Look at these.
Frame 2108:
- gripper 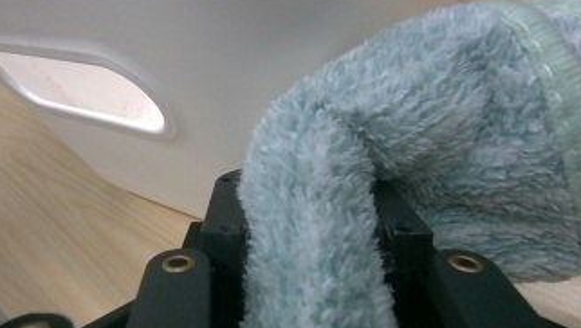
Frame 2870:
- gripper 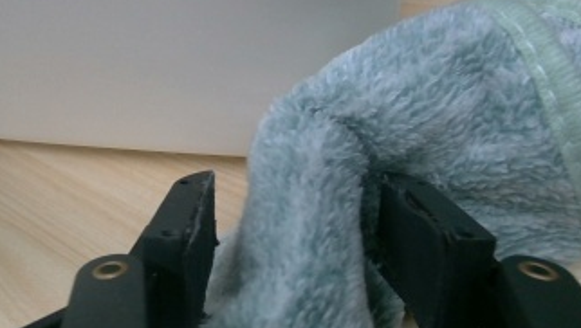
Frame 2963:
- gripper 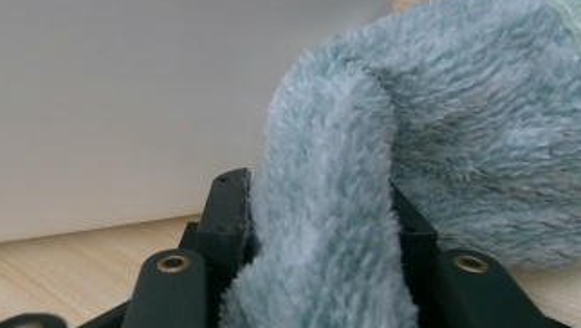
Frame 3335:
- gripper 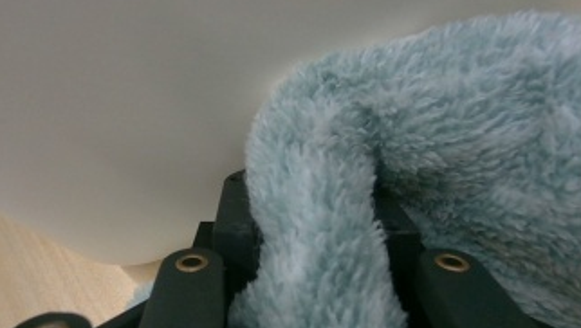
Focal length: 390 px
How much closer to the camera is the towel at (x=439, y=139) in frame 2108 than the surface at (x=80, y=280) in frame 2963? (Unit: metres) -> 0.08 m
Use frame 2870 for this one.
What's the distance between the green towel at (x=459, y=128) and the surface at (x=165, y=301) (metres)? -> 0.07 m
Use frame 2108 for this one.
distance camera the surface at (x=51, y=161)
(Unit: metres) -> 0.27 m
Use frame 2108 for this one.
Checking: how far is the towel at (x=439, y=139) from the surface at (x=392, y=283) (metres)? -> 0.03 m
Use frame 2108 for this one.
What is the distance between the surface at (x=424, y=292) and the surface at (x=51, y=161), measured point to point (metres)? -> 0.27 m
